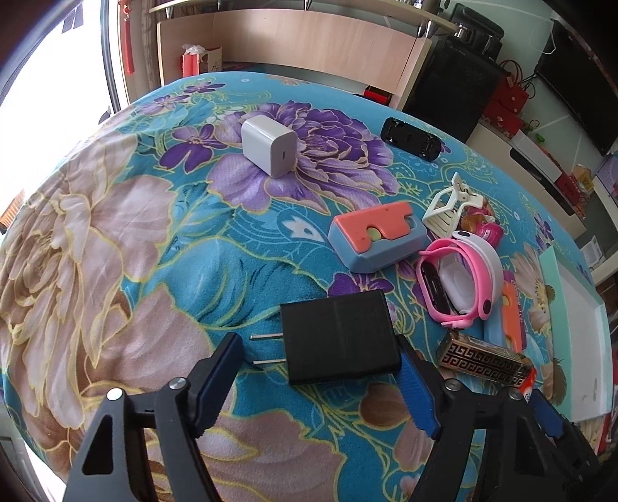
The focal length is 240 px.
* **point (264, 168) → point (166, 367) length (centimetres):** 16.1
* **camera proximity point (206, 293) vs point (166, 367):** point (166, 367)
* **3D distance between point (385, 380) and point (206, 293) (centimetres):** 11.2
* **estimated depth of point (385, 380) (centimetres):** 11.9
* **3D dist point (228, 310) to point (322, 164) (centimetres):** 15.1
